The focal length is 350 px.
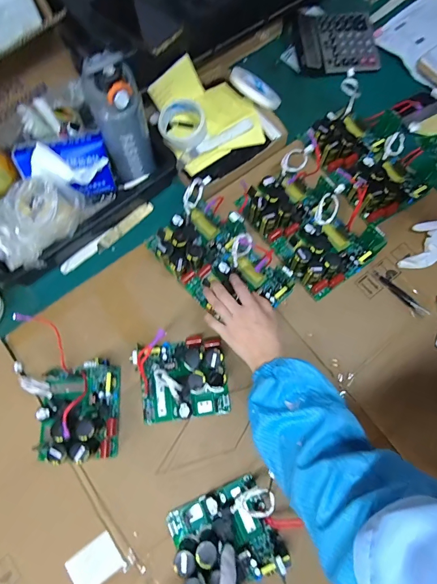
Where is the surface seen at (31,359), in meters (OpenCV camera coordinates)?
(-0.312, 0.113, 0.585)

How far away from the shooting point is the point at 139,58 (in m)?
0.64

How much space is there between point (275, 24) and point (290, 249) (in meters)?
0.52

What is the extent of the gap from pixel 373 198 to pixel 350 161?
0.10 meters

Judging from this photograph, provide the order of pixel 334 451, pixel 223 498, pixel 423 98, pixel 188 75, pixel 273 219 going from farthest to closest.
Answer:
pixel 423 98, pixel 188 75, pixel 273 219, pixel 223 498, pixel 334 451

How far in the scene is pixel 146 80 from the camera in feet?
2.21

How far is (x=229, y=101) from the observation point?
704 mm

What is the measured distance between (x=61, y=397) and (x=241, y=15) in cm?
78.3

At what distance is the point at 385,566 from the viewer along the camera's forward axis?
247mm

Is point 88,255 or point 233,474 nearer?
point 233,474

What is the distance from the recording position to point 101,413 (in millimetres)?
545

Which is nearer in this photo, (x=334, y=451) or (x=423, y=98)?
(x=334, y=451)

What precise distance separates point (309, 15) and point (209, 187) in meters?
0.52

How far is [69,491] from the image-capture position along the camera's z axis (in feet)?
1.94

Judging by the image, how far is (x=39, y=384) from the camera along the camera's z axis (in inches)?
21.75

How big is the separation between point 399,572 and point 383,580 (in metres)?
0.02

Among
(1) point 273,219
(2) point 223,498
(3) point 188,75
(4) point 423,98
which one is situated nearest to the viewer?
(2) point 223,498

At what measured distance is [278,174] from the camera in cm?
68.6

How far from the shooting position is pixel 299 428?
412mm

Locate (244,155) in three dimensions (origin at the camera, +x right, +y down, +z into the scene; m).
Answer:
(0.051, -0.270, 0.693)

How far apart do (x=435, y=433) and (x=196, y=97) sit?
75.7 centimetres

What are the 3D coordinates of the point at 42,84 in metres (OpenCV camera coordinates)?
(-0.325, -0.384, 0.647)
